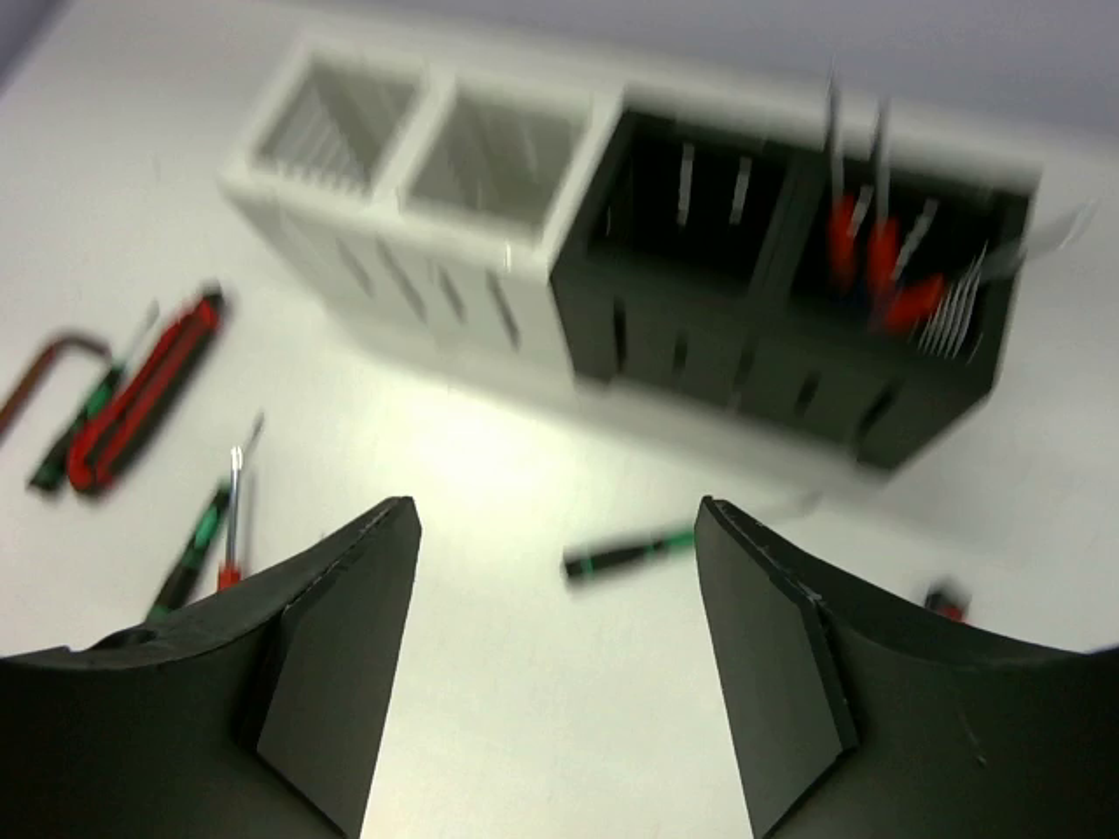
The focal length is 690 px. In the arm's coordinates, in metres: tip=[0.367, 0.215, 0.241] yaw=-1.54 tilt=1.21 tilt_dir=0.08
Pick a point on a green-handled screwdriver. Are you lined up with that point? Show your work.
Green-handled screwdriver: at (630, 556)
Going straight down, the gripper lands at: (614, 606)
Offset right in the picture ≈ 0.010 m
Offset up in the picture ≈ 0.026 m
Picture right, in the arm's axes = (cos(yaw), sin(yaw)) = (cos(-1.54), sin(-1.54)) = (0.031, -1.000)
Picture up, in the arm's axes = (-sin(yaw), cos(yaw)) = (1.000, 0.031)
Move = offset right · picture right + offset up · picture up = 0.010 · (0.031, -1.000) + 0.026 · (1.000, 0.031) = (0.026, -0.009) m
Target = tip + move = (0.367, 0.215) + (0.026, -0.009) = (0.393, 0.206) m
Length of the move = √(0.026² + (-0.009)²) = 0.028 m
Lined up (within 0.02 m)? 0.028 ≥ 0.02, so no
